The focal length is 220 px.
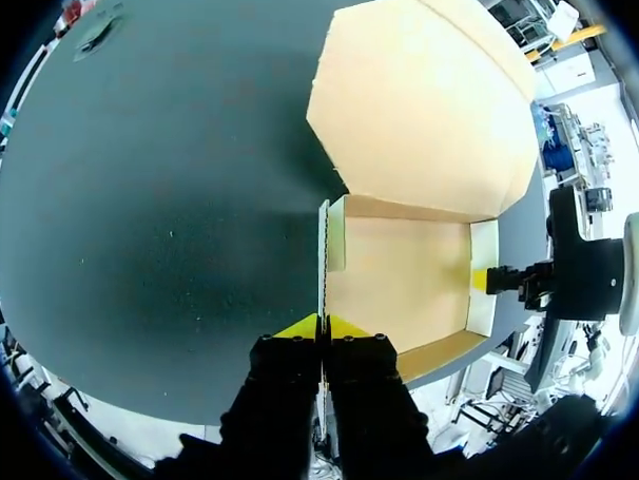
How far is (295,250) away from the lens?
0.534ft

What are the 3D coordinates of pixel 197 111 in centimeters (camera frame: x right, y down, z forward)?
(-10.0, -10.3, 13.9)

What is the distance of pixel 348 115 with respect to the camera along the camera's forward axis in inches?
3.90

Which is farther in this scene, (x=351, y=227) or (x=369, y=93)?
(x=351, y=227)

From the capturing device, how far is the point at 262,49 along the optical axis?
0.15 metres

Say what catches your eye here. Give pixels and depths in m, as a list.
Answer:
- box (407, 282): 0.191 m

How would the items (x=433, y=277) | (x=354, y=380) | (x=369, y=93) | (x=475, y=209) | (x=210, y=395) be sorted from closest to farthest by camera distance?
(x=354, y=380) < (x=369, y=93) < (x=210, y=395) < (x=475, y=209) < (x=433, y=277)

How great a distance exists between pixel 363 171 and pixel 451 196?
0.283 ft

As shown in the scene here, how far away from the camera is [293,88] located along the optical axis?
0.16m

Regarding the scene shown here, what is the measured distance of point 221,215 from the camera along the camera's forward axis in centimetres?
14.7

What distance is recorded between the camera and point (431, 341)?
20.2 cm

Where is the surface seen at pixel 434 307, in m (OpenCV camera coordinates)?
(0.119, 0.071, 0.202)

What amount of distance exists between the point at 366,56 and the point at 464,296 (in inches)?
10.11

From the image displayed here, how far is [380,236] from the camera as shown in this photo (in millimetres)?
183

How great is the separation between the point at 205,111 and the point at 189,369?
20.9 cm

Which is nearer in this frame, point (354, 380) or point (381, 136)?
point (354, 380)

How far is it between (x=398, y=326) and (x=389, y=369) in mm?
133

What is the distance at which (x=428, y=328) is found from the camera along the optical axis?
200 millimetres
